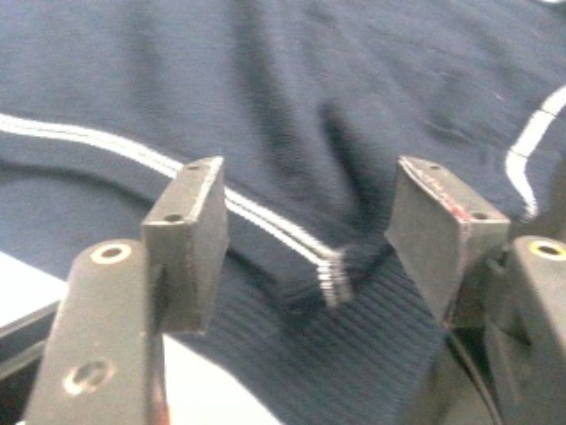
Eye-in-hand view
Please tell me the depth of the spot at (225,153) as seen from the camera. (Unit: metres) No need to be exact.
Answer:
I'd say 0.18 m.
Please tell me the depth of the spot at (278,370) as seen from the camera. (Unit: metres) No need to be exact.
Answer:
I'd say 0.12 m.
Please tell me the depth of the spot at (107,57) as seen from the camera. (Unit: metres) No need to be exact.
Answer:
I'd say 0.21 m.
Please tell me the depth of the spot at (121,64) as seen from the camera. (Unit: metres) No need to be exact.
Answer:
I'd say 0.21 m.
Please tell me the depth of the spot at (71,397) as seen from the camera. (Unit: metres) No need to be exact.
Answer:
I'd say 0.05 m.
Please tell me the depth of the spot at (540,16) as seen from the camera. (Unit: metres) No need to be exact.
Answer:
I'd say 0.29 m.
